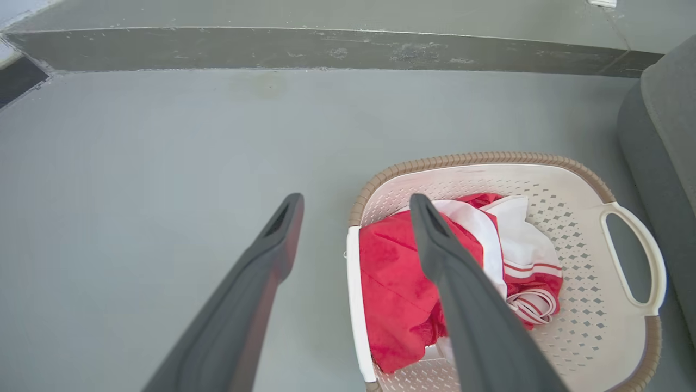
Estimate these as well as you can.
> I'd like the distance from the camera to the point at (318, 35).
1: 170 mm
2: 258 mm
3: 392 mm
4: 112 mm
3: 392 mm
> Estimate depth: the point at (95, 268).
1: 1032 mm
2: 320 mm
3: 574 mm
2: 320 mm
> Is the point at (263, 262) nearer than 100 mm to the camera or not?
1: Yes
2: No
1: Yes
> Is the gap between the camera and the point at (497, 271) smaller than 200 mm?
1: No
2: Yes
1: No
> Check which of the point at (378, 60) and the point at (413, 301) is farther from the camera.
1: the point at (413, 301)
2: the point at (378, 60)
2: the point at (378, 60)
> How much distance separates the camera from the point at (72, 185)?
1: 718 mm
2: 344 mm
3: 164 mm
2: 344 mm
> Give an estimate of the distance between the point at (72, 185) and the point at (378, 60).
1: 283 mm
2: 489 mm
2: 489 mm
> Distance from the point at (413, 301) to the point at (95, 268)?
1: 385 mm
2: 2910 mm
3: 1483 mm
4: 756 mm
1: 385 mm
